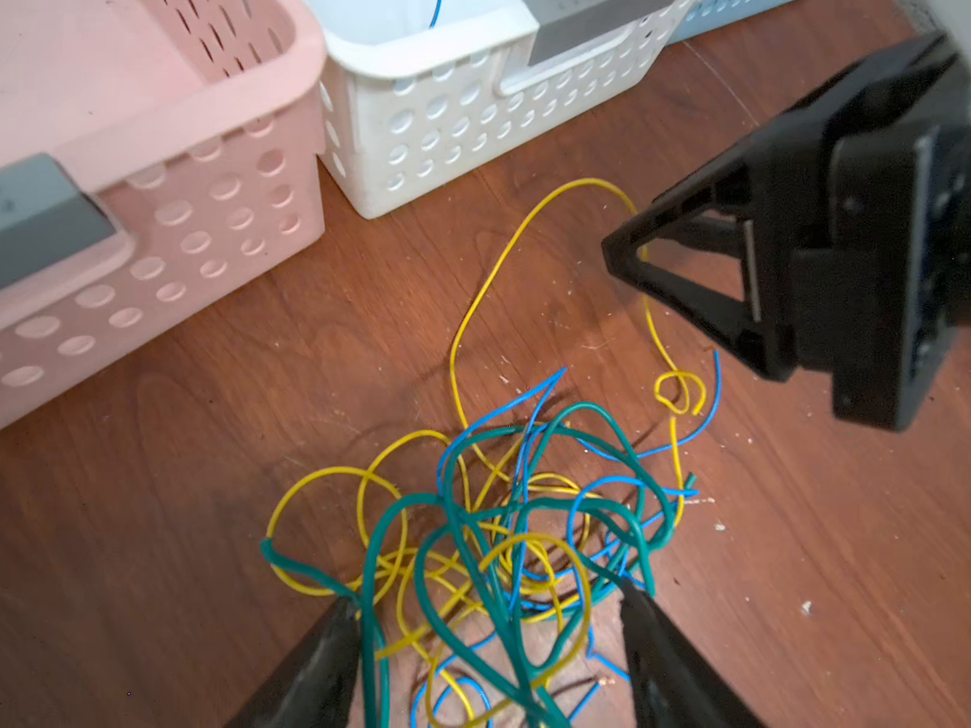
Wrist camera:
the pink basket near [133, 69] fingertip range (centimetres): 24.0
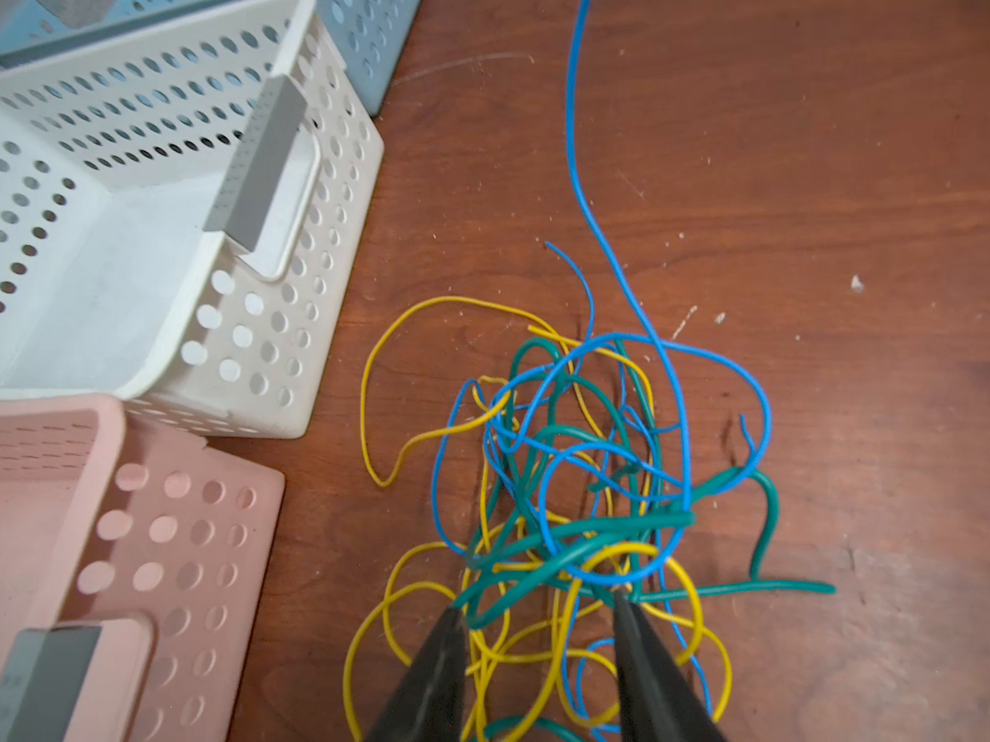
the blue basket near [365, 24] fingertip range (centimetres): 33.0
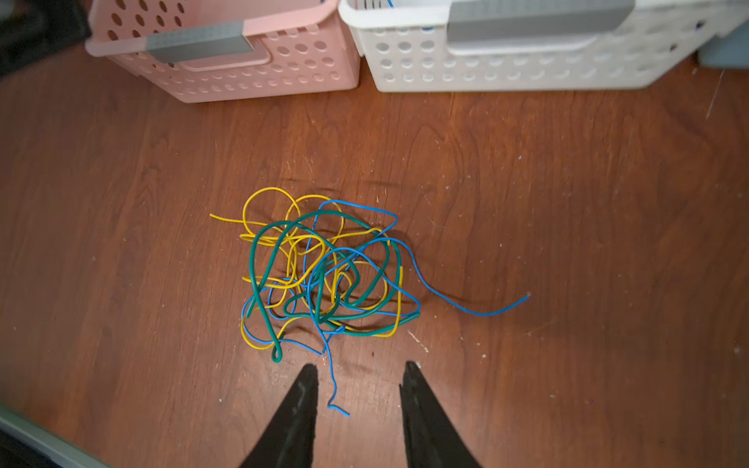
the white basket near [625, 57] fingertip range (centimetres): 22.1
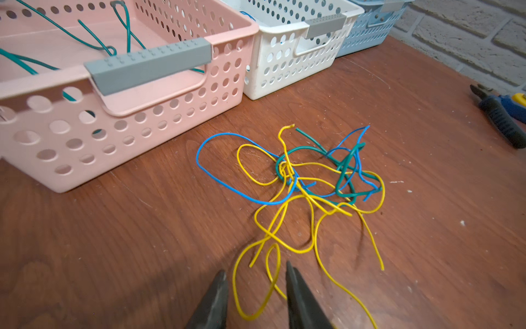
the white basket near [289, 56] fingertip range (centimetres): 22.4
